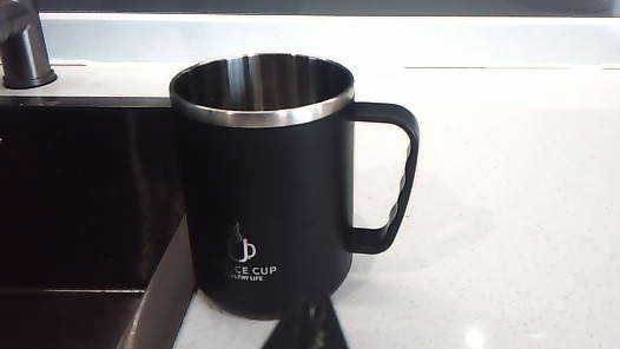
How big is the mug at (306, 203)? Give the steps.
True span ≈ 12.4 cm
Opposite edges: (286, 54), (320, 300)
Apparent span = sqrt((320 - 286)^2 + (300 - 54)^2) = 248 px
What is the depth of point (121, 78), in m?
0.561
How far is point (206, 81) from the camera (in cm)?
26.3
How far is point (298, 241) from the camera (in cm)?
23.9
